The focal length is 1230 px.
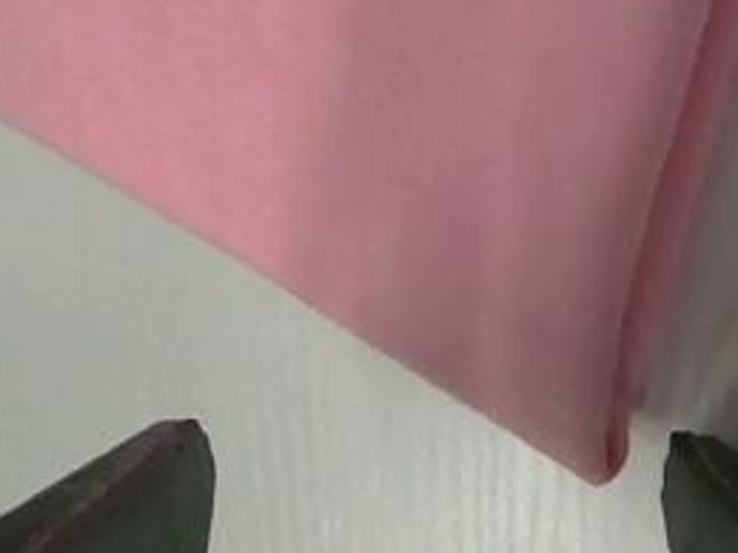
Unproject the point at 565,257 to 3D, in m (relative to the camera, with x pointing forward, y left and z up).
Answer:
(0.138, -0.023, 0.002)

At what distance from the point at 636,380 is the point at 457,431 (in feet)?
0.117

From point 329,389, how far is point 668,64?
0.086 metres

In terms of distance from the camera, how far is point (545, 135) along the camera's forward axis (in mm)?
133

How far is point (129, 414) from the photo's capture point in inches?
9.31

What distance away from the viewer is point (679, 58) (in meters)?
0.119

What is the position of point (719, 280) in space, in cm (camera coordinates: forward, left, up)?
(13.1, -3.9, 0.0)

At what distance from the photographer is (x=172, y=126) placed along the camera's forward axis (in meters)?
0.173

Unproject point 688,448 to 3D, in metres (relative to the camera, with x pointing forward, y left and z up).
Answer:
(0.133, -0.036, -0.019)

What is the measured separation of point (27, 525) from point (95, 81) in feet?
0.284

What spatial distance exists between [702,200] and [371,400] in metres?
0.069

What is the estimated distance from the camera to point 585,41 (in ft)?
0.410

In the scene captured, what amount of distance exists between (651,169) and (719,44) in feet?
0.049

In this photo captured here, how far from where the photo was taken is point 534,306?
0.472ft

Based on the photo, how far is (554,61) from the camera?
0.422 ft

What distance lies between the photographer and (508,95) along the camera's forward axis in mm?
135

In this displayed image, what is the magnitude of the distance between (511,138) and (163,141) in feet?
0.192

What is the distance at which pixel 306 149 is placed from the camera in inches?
6.19
